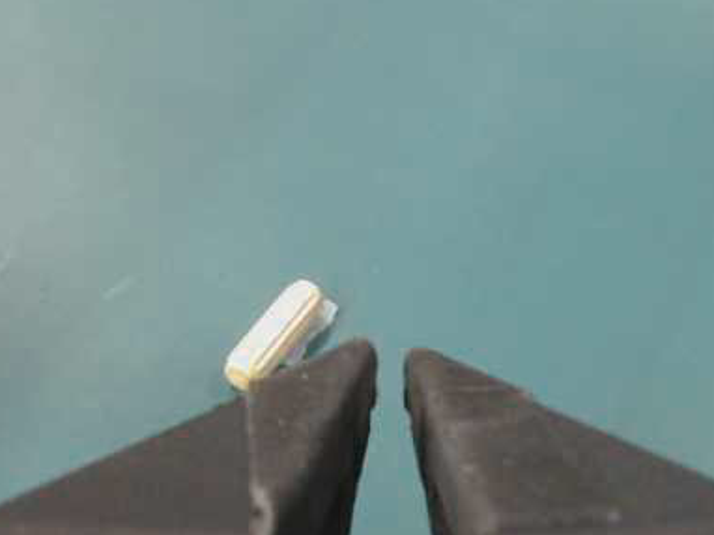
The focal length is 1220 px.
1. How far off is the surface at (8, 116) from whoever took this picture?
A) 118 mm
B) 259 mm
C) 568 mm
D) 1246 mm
B)
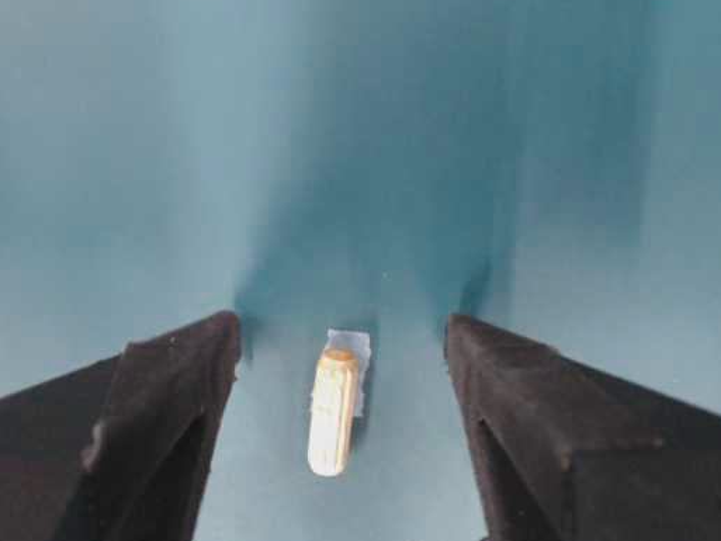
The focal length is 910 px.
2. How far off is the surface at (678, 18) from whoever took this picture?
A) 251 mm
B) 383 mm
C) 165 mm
C)
